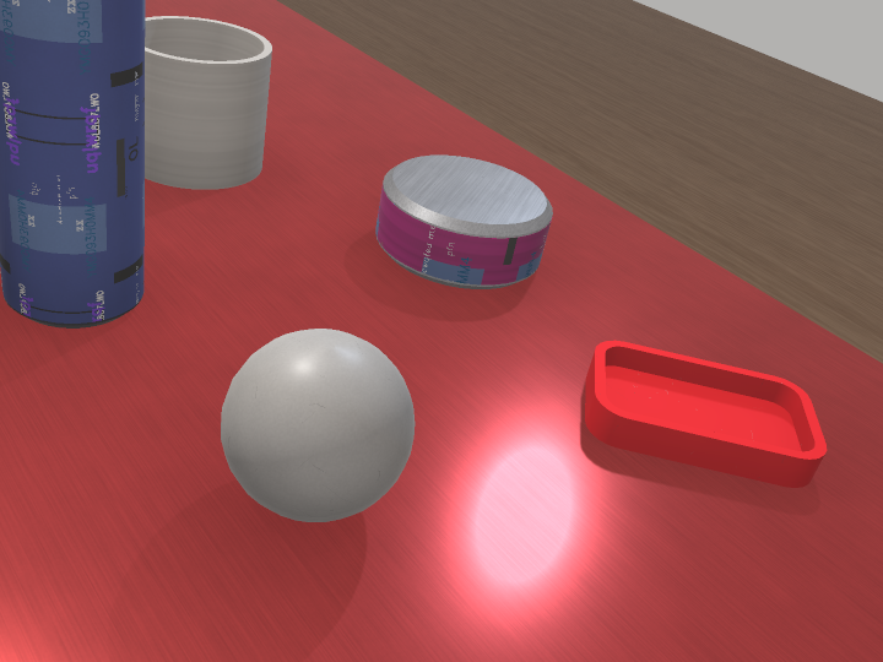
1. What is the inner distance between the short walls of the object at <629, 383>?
8.3 centimeters
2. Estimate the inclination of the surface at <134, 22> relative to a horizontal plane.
90 degrees
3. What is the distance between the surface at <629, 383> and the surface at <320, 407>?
17.0 centimeters
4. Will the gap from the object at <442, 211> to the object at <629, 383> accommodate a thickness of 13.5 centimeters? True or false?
False
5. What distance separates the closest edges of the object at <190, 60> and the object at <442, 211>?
7.7 centimeters
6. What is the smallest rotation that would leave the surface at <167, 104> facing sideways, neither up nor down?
0 degrees
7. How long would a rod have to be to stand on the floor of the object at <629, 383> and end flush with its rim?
1.0 centimeters
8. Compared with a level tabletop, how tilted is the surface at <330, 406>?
38 degrees
